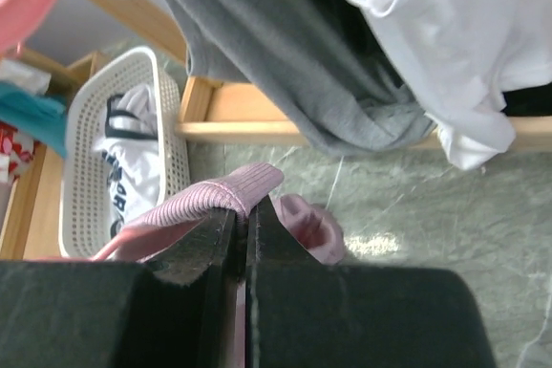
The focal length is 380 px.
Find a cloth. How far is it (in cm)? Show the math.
Position in the image: (38, 116)
Edges: (19, 130), (38, 96)
Size in the image = √((38 − 19)² + (130 − 96)²) = 39 px
True size ≈ 6.8 cm
Distance from the camera = focal length × true size ÷ size in the image = 380 × 6.8 ÷ 39 = 66.3 cm
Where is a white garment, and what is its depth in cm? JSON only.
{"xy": [491, 13], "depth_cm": 30.4}
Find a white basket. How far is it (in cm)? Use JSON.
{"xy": [85, 223], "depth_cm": 63.6}
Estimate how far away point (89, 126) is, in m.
0.730
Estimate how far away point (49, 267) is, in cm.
3.4
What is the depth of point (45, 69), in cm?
80.6
